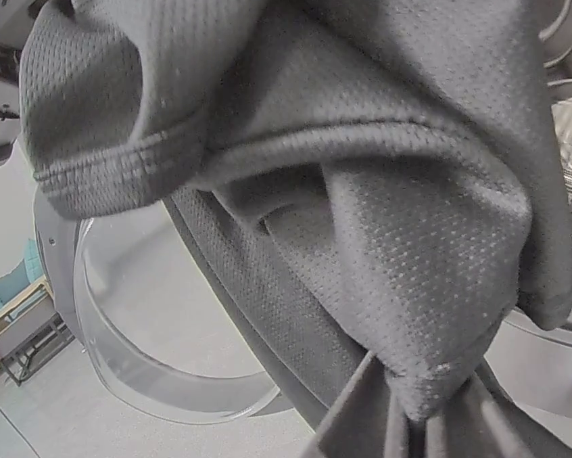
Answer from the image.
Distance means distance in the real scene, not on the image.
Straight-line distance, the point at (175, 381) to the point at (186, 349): 5.7 centimetres.
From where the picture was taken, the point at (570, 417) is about 39.4 centimetres away.
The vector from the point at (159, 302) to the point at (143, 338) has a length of 6.7 centimetres.
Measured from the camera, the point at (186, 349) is 47.8 centimetres away.
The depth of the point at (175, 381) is 49.2 centimetres.
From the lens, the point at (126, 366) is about 49.5 centimetres away.
